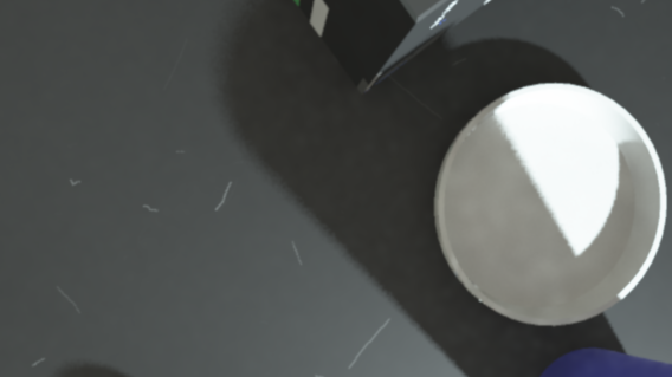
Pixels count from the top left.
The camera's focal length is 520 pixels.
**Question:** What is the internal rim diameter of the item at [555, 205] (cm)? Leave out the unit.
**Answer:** 8.2

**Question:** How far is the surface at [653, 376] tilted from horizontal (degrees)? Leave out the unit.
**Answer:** 83

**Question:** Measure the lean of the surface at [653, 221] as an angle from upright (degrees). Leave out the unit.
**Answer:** 8

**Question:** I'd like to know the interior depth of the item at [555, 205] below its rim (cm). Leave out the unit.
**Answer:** 1.0

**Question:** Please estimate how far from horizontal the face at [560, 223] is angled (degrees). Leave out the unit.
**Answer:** 0

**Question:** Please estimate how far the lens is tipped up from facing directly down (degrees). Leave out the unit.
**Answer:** 7

